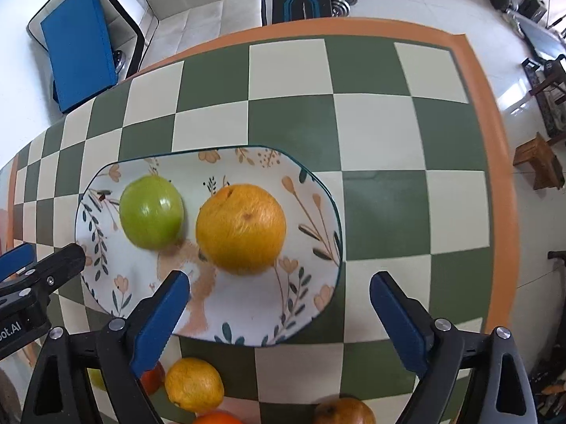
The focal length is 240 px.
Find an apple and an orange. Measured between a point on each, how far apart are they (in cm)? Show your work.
Apple: at (150, 204), depth ~ 16.0 cm
Orange: at (241, 224), depth ~ 14.3 cm
Gap across the image ~ 7.3 cm
Depth gap = 16.0 - 14.3 = 1.7 cm
Distance = sqrt(gap across the image**2 + depth gap**2) = sqrt(7.3**2 + 1.7**2) = 7.5 cm
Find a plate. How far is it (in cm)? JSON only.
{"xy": [261, 309], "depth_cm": 18.9}
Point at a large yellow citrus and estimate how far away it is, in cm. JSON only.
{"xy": [193, 385], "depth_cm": 15.6}
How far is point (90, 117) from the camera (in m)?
0.25
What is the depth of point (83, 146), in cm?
25.0
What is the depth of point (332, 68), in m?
0.21
